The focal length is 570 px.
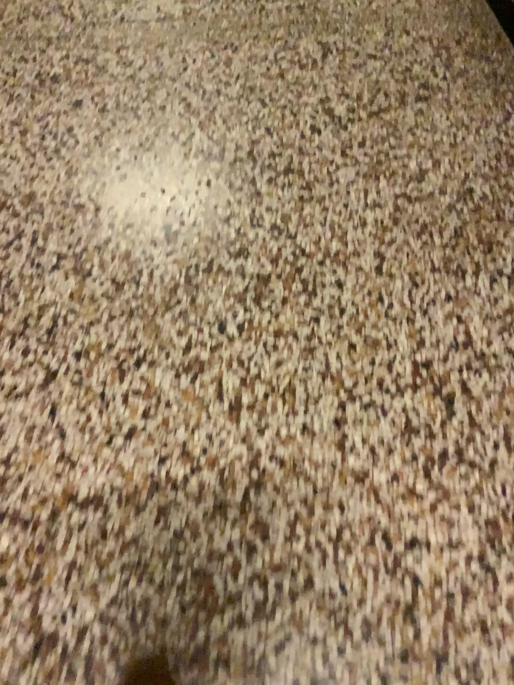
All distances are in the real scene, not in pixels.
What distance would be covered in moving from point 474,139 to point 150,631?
4.96 feet

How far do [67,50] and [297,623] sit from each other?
5.68ft

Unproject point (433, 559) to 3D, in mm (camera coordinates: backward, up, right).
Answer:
(-1055, -415, 330)

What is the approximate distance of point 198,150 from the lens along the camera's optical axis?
158 centimetres

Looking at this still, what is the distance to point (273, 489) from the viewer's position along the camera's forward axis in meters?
1.11

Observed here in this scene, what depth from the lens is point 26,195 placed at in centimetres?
147

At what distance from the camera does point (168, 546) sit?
1046 millimetres

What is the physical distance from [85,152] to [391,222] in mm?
843

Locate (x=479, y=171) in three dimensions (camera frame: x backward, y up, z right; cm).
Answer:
(-159, 46, 62)

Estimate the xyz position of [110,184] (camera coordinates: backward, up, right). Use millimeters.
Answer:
(-1495, 397, -384)

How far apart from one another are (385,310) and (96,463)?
72 centimetres

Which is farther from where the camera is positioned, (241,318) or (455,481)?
(241,318)

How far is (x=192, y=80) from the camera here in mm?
1735

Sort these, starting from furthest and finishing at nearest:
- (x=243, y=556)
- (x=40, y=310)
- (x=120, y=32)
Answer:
1. (x=120, y=32)
2. (x=40, y=310)
3. (x=243, y=556)

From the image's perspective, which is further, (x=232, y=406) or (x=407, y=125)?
(x=407, y=125)

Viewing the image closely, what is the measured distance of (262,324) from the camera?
130 cm

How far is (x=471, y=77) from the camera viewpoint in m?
1.81

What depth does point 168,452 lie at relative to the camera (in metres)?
1.14

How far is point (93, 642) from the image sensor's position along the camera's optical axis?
0.96m

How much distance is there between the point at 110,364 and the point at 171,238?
1.21 ft

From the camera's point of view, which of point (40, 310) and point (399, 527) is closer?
point (399, 527)

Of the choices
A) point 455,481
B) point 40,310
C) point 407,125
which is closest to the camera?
point 455,481

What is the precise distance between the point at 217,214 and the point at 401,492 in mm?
807
